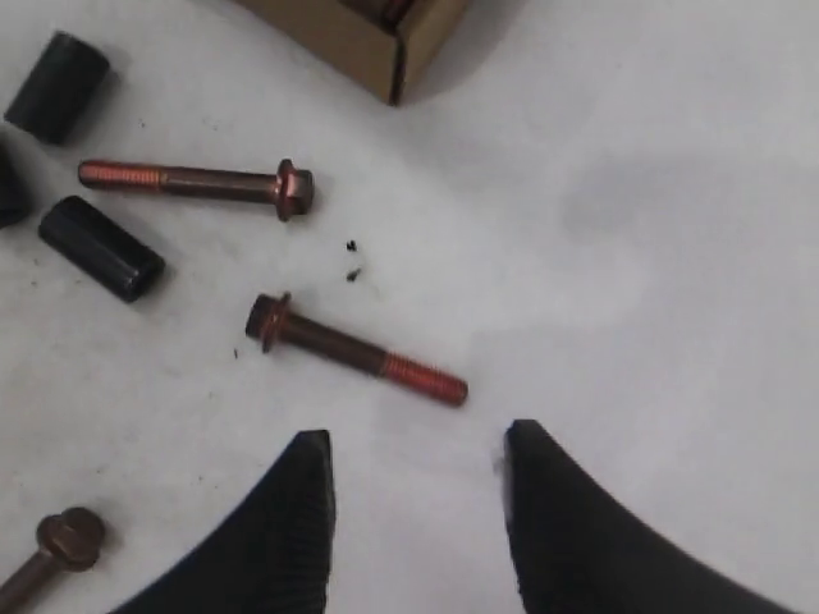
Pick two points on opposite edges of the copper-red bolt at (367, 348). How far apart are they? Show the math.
Real size: about 5.9 cm
Edge pixels: (249, 315), (437, 369)
Apparent size = sqrt((437 - 249)^2 + (369 - 315)^2) = 196 px
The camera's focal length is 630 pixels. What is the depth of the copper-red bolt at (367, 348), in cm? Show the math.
Depth = focal length * real size / apparent size = 630 * 5.9 / 196 = 19.0 cm
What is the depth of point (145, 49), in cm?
20.8
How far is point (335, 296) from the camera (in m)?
0.20
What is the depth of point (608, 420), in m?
0.20
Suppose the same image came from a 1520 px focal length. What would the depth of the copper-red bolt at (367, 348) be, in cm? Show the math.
Depth = focal length * real size / apparent size = 1520 * 5.9 / 196 = 45.8 cm
